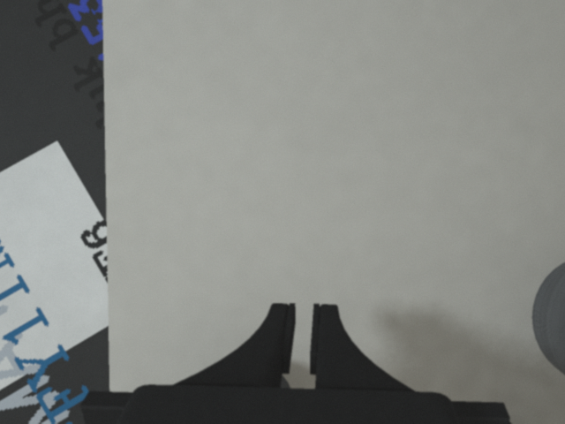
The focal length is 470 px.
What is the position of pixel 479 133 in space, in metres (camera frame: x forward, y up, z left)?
(0.235, 0.040, -0.101)

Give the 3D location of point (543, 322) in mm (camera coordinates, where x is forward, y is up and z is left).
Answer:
(216, -53, -124)

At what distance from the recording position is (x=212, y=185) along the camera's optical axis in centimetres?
23.5

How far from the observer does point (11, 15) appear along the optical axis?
0.790 feet

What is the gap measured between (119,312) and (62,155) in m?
0.081

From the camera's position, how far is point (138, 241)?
0.234 meters

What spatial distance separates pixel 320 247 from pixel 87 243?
113 mm

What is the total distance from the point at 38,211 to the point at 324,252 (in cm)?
14.0

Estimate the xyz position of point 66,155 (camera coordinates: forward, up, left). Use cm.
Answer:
(23.7, 2.7, 10.5)

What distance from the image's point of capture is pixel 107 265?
0.234m

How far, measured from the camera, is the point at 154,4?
0.786 feet

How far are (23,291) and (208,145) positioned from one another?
11.2 centimetres

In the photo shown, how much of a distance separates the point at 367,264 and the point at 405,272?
0.020 metres

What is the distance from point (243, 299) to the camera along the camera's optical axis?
9.12 inches

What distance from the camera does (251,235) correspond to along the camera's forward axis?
0.233m

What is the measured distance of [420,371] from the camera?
22.9 cm

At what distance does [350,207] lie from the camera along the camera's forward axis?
0.234 meters
